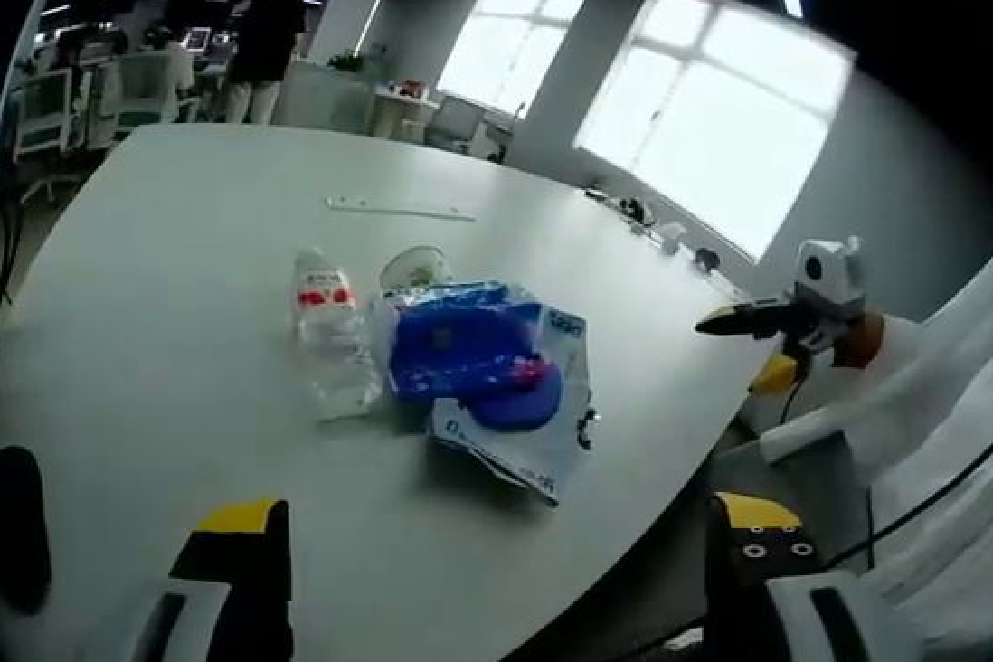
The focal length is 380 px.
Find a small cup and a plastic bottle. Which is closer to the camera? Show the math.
Small cup: pixel (420, 266), depth ~ 36.0 cm
Plastic bottle: pixel (344, 377), depth ~ 26.4 cm
Depths: 26.4 < 36.0
Closer: plastic bottle
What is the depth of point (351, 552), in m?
0.183
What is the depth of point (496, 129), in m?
2.857
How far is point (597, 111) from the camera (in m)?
2.636
